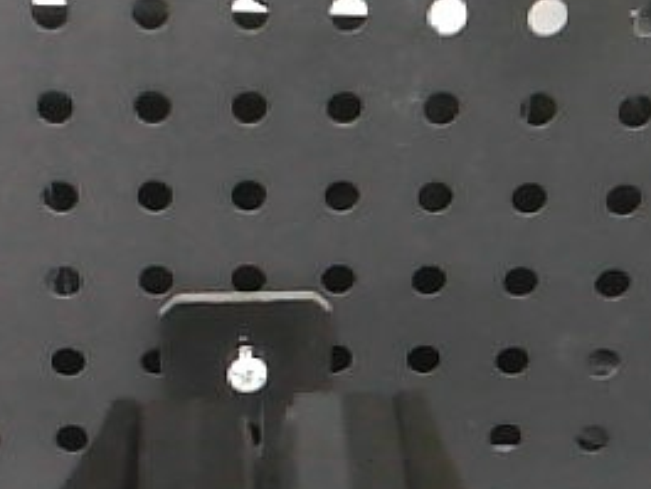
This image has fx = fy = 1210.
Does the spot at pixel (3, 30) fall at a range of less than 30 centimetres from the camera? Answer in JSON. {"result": true}
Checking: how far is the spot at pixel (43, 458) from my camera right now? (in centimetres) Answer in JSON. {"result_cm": 22.0}
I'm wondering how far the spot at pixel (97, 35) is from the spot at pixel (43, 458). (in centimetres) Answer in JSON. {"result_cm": 8.0}
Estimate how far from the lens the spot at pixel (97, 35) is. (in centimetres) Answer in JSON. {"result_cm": 18.6}
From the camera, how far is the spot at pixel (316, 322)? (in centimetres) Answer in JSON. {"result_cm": 20.8}
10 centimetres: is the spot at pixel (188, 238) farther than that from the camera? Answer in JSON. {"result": true}
